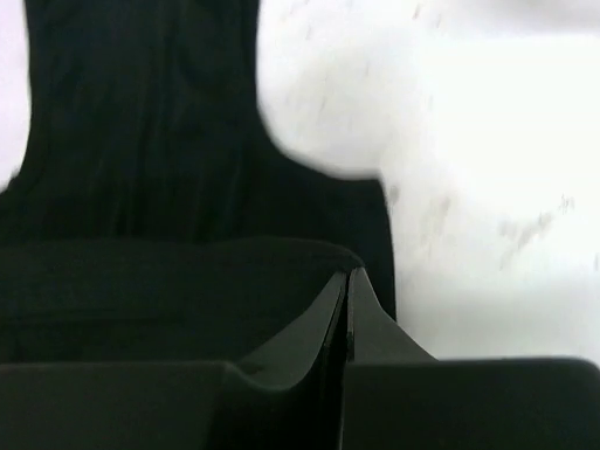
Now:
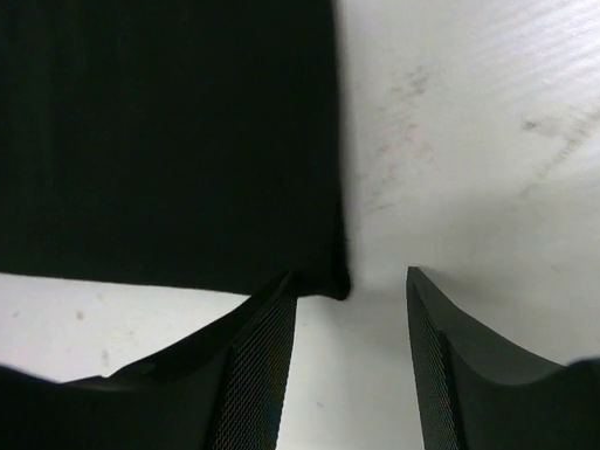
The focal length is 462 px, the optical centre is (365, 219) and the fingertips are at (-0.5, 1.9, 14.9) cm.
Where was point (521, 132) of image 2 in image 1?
[497, 237]
